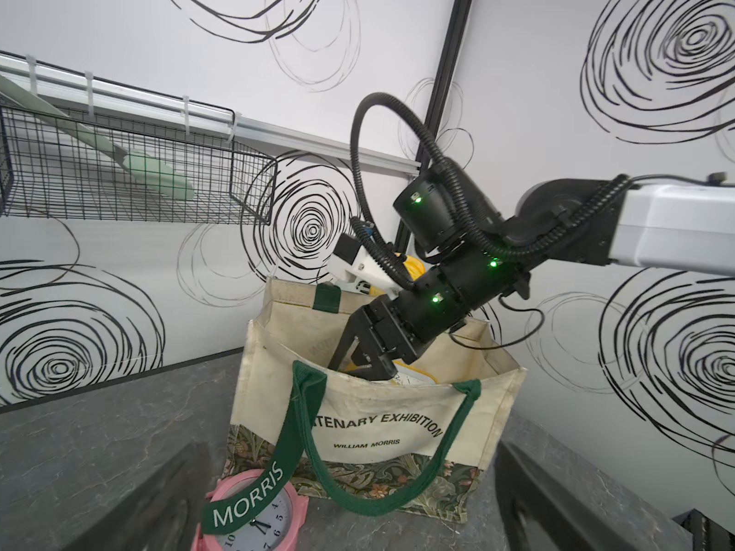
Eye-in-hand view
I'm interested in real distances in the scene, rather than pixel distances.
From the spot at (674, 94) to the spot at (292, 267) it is 29.7in.
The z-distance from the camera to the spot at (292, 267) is 28.6in.
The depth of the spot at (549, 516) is 2.8in.
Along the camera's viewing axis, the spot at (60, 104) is 13.9in out.
